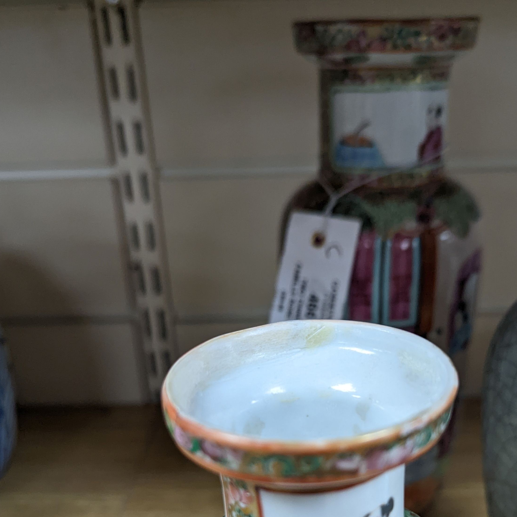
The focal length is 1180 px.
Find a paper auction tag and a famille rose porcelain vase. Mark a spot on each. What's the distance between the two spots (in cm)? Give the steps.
Paper auction tag: pixel (315, 266), depth ≈ 55.4 cm
Famille rose porcelain vase: pixel (399, 185), depth ≈ 55.3 cm
Difference across the image ≈ 5.5 cm
Depth difference = 55.4 - 55.3 = 0.1 cm
Straight-line distance = sqrt(difference across the image^2 + depth difference^2) = sqrt(5.5^2 + 0.1^2) = 5.5 cm
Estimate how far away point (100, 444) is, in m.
0.751
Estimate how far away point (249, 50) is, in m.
0.662
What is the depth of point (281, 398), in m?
0.387
